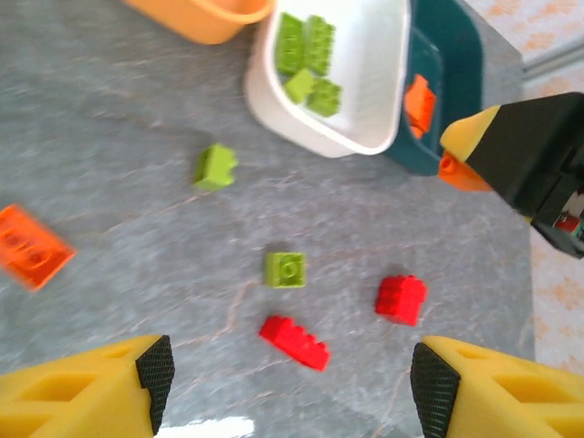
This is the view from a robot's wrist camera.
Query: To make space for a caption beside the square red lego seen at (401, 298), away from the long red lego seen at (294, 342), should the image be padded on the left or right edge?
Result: right
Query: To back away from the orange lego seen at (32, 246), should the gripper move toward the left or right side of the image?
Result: right
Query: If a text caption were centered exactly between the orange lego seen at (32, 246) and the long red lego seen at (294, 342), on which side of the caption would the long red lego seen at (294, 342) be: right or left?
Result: right
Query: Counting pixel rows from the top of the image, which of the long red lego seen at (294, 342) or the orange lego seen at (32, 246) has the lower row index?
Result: the orange lego
